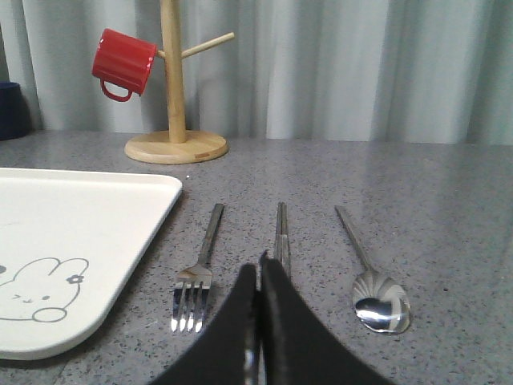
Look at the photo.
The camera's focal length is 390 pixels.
Depth-wise, along the approach, the spoon located at <375, 281> lies in front of the fingers by 151 mm.
Measured at the fingertips, my distance to the steel fork located at <199, 269> is 167 mm.
Horizontally, the spoon located at <375, 281> is offset from the gripper to the right.
